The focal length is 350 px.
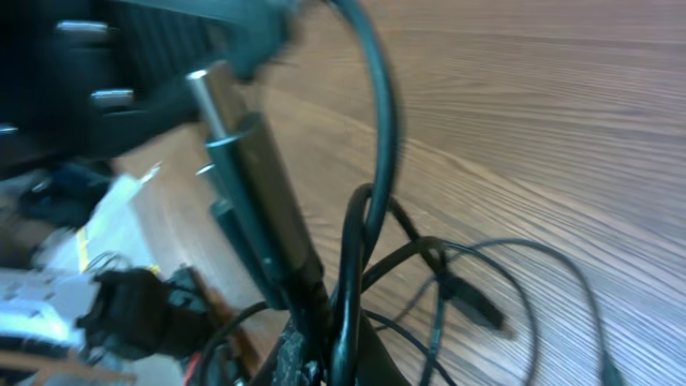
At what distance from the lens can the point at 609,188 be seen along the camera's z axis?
328mm

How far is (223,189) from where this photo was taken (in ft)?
0.23

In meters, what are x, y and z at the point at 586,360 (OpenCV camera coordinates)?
(0.194, 0.134, 0.271)

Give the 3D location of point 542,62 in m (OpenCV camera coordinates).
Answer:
(0.262, -0.166, 0.445)

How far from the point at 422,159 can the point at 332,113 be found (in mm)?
223

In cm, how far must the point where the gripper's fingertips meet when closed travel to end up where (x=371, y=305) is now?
31.1

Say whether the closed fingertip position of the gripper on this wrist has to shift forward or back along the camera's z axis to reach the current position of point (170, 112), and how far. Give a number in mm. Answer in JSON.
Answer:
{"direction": "forward", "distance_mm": 23}

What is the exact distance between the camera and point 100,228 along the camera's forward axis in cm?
281.3

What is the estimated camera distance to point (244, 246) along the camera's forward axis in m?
0.08

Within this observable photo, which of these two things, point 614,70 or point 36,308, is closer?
point 36,308

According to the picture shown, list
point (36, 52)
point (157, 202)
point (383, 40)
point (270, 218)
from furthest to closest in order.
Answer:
point (157, 202) > point (383, 40) > point (36, 52) > point (270, 218)

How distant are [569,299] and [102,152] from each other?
0.35m

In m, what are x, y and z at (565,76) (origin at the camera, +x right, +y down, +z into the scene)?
(0.273, -0.138, 0.417)

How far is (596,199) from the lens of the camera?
32.8 cm

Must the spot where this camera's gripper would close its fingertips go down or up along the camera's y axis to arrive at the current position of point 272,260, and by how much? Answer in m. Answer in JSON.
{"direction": "up", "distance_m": 0.020}

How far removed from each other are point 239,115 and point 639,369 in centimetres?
33.7

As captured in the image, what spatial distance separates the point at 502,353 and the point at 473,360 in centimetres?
2.6

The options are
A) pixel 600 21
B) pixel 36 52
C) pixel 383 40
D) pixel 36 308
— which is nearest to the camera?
pixel 36 52

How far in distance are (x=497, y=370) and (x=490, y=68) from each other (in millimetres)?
386

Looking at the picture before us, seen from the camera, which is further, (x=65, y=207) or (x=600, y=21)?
(x=65, y=207)

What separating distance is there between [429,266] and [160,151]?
0.82m

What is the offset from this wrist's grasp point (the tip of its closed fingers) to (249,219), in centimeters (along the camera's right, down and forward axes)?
(-1.8, -2.9, -2.6)

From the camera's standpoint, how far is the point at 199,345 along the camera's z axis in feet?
1.43

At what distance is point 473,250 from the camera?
36.3cm

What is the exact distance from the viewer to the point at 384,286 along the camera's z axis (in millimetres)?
394

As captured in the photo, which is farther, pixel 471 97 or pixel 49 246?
pixel 49 246

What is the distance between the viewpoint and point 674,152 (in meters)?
0.32
